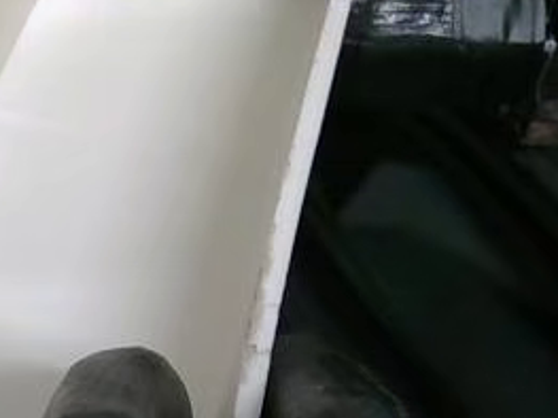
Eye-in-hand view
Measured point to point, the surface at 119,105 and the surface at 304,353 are 0.110 m apart.
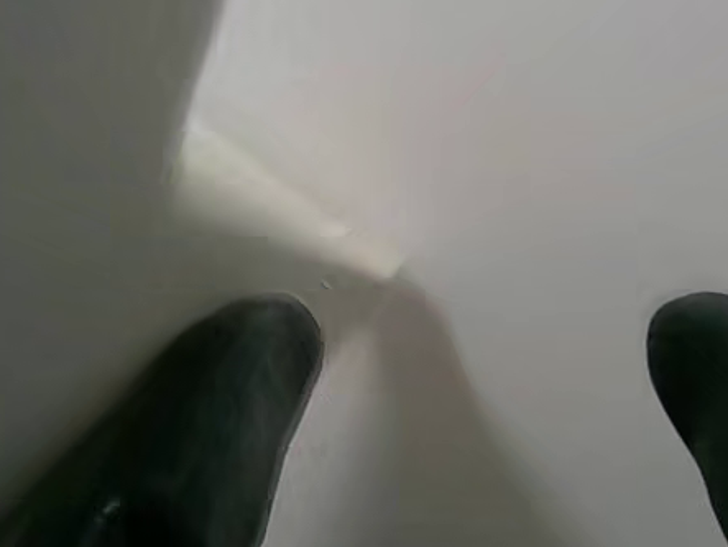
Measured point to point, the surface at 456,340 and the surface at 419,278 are 0.020 m apart.
